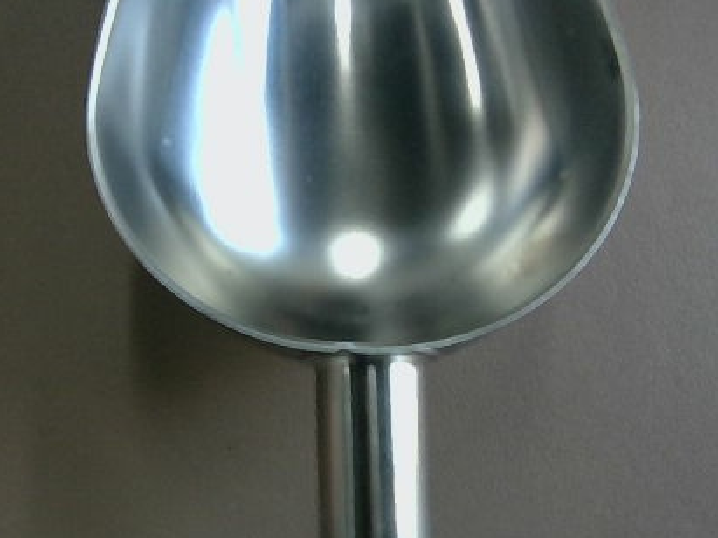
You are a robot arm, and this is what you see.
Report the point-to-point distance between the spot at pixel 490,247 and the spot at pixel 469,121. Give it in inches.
Roughly 1.1 in.
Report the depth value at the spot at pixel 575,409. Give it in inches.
Depth: 7.4 in.
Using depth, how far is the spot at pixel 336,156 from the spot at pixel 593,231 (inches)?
Estimated: 2.1 in.
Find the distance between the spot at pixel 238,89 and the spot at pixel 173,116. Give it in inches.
Approximately 0.7 in.
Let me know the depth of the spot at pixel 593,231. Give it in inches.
That's 6.2 in.
